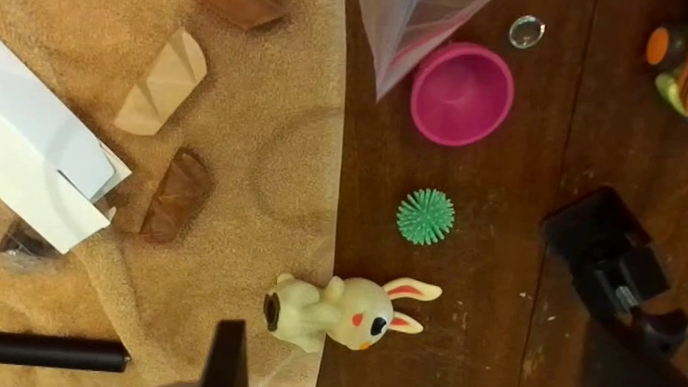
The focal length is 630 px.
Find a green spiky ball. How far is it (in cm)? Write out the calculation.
Location: (425, 217)
Endpoints: (395, 217), (454, 217)
Size in the image = 454 − 395 = 59 px
Actual size ≈ 4.0 cm
Distance = focal length × actual size / size in the image = 630 × 4.0 / 59 = 42.7 cm
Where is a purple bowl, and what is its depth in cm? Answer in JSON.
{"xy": [461, 98], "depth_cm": 39.5}
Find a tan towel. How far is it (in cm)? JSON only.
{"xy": [269, 72], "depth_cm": 38.1}
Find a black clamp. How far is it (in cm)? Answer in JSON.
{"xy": [607, 265], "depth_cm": 40.4}
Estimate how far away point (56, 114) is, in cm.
35.0
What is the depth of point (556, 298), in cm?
51.4
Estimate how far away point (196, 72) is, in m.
0.356
